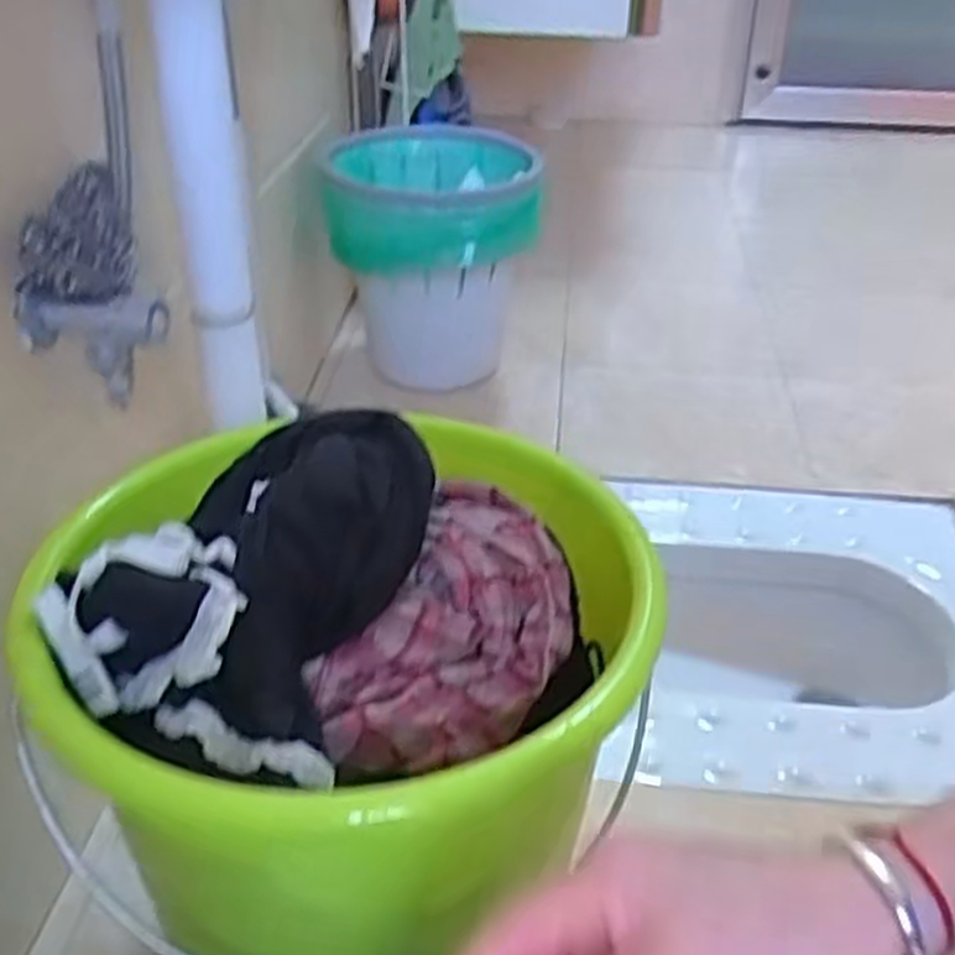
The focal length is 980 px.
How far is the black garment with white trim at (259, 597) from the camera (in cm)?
50.4
